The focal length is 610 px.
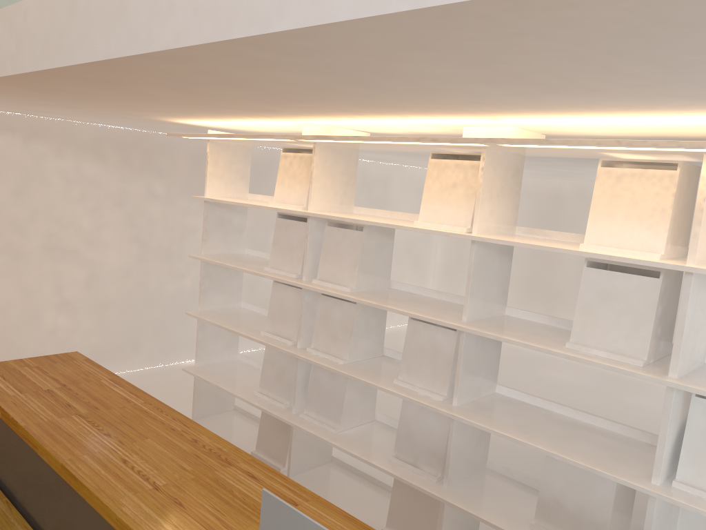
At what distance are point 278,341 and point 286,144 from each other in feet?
3.31

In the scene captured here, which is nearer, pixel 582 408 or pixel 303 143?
pixel 303 143

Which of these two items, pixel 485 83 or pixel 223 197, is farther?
pixel 223 197

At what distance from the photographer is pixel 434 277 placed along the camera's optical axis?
7.41 metres

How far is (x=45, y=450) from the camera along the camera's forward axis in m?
2.04

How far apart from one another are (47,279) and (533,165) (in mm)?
3537

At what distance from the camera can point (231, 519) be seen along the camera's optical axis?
1.72 m

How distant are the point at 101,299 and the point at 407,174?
3.58 metres

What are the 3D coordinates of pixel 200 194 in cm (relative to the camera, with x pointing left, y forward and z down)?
(123, 491, -57)

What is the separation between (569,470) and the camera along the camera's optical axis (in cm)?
208

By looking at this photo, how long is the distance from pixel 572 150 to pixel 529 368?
412 cm

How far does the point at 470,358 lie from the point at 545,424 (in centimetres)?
35

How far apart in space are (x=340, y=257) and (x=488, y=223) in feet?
2.48

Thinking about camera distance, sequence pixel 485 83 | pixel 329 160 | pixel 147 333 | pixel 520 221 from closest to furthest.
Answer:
pixel 485 83 → pixel 329 160 → pixel 147 333 → pixel 520 221

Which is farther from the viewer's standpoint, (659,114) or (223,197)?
(223,197)

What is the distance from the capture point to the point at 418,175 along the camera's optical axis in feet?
22.7

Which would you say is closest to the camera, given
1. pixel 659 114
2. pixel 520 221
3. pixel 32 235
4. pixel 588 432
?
pixel 659 114

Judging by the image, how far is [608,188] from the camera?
77.0 inches

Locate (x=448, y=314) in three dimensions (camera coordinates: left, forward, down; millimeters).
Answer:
(-374, 2397, 193)

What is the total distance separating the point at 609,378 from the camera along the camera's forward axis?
18.7ft

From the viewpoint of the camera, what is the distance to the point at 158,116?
3155mm

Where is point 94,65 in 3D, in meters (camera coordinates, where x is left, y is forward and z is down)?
(0.70, 1.64, -0.54)

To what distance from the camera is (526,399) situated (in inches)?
96.3
